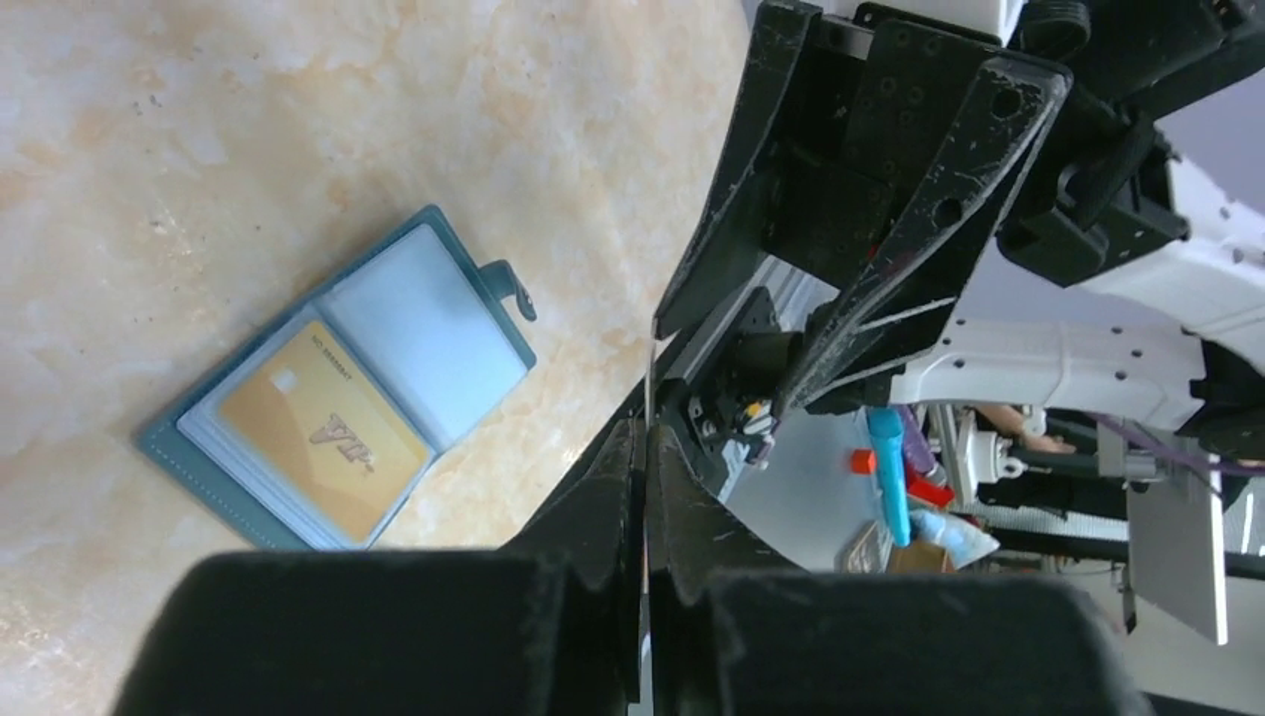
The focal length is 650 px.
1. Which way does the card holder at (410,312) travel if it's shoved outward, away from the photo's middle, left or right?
Left
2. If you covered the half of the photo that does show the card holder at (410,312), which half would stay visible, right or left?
Right
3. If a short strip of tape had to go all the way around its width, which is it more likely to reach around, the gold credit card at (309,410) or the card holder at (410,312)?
The gold credit card
